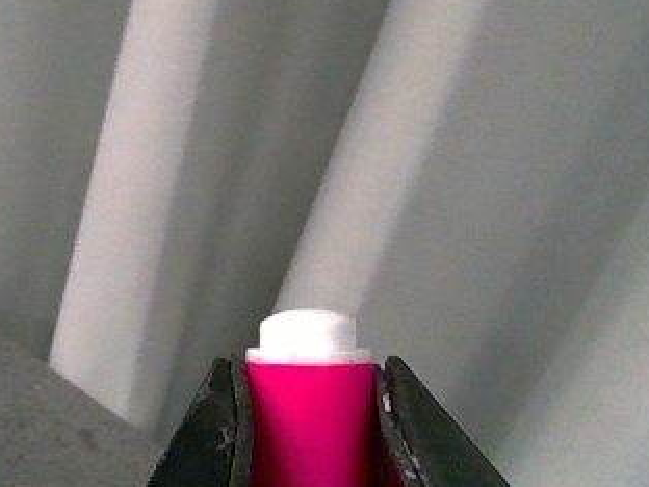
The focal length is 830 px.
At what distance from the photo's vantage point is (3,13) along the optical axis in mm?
412

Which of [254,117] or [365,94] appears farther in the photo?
[254,117]

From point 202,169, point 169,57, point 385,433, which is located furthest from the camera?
point 202,169

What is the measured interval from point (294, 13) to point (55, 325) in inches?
10.02

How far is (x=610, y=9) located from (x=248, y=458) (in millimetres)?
280

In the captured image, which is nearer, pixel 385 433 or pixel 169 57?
pixel 385 433

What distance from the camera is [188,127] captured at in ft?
1.21

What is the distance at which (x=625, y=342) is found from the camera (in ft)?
1.12

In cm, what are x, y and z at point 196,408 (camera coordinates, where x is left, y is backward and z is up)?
(1.4, -8.7, -1.7)

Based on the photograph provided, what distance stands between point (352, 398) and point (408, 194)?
0.806 feet

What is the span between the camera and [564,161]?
0.35 meters

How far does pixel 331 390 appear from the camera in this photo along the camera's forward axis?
3.59 inches

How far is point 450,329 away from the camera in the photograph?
38.9 cm

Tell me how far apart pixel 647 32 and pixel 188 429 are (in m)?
0.30

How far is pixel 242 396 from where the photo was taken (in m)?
0.09

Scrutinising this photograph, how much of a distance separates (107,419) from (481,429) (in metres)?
0.20

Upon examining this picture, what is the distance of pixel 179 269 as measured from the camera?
42.7 cm

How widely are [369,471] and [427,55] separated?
0.25m

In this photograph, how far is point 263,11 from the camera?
1.196ft

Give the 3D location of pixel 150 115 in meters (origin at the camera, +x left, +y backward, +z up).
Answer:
(0.080, -0.372, 0.059)

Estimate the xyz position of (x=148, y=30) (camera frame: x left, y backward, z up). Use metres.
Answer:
(0.078, -0.356, 0.094)

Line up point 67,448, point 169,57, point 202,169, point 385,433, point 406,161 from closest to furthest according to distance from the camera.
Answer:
point 385,433 < point 406,161 < point 169,57 < point 202,169 < point 67,448
